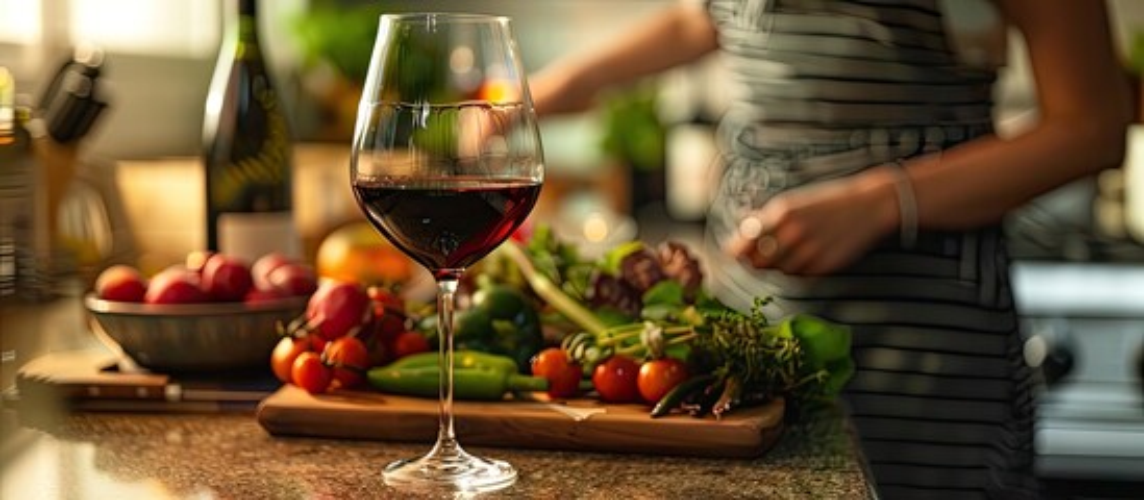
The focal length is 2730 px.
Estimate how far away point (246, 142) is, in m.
2.62
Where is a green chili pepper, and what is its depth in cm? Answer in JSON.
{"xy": [457, 361], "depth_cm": 194.3}
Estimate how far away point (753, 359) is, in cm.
188.9
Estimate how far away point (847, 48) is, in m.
2.50
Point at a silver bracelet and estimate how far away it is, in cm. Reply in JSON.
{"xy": [905, 205], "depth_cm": 238.0}
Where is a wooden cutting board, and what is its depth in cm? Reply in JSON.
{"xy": [524, 423], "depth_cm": 186.8}
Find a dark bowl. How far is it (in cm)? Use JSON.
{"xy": [194, 332], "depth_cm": 203.9}
